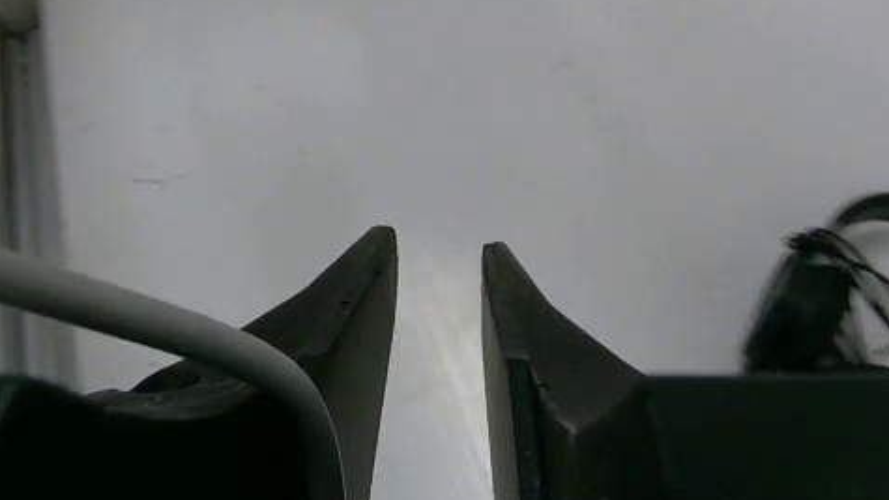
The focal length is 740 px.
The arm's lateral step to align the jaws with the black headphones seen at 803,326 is 0.17 m right.
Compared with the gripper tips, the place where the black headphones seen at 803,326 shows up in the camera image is lower.
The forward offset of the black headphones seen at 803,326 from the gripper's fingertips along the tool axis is 0.09 m.
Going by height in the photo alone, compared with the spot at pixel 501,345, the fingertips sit higher.
